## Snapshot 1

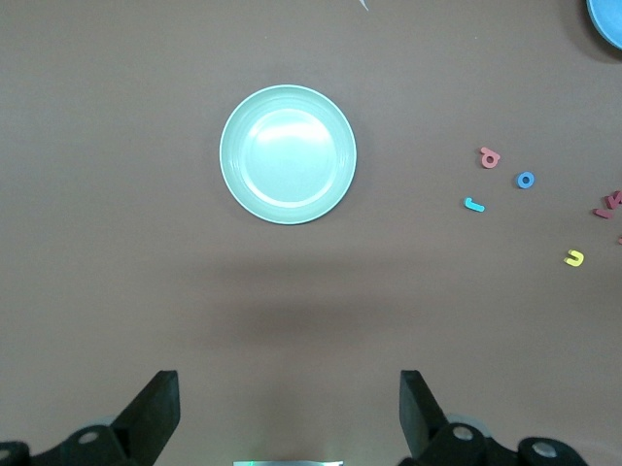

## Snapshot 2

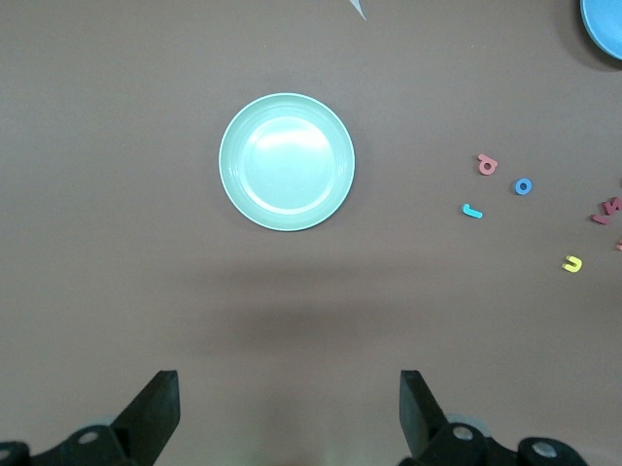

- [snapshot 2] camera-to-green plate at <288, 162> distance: 56.5 cm
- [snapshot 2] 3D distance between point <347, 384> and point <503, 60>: 55.8 cm
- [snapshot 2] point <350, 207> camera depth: 58.2 cm
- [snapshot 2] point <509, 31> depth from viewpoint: 54.5 cm
